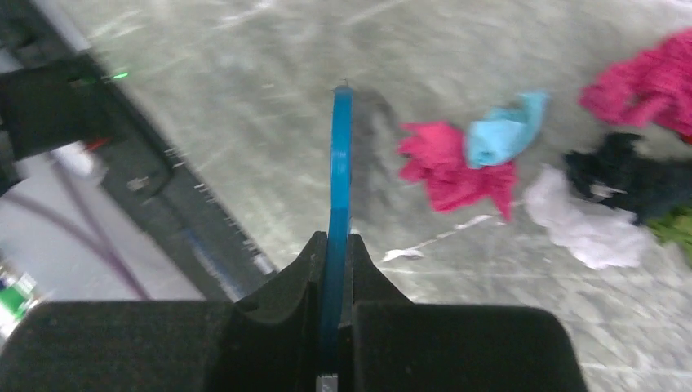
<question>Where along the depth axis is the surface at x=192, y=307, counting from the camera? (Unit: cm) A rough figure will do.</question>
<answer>3</answer>
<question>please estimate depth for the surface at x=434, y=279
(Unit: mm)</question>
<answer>259</answer>
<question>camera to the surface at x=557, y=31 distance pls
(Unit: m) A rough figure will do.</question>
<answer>0.16</answer>
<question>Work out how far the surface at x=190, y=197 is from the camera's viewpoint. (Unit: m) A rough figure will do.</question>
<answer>0.32</answer>
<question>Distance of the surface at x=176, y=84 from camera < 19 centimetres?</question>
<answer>no</answer>
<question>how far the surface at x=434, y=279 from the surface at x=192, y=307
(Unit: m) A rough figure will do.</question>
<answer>0.24</answer>
